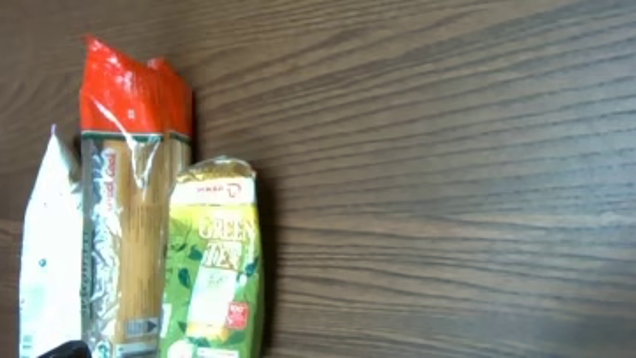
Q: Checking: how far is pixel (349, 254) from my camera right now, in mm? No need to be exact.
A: Approximately 354 millimeters.
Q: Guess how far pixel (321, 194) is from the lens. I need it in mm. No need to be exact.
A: Approximately 367 millimeters.
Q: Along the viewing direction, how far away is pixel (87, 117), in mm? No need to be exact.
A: Approximately 389 millimeters.
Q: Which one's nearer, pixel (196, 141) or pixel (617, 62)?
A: Pixel (617, 62).
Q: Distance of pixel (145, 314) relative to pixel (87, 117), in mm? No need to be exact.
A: Approximately 134 millimeters.
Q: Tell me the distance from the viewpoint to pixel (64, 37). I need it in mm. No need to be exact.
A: Approximately 507 millimeters.
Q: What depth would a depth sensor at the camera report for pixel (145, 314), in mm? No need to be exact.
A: Approximately 377 millimeters.
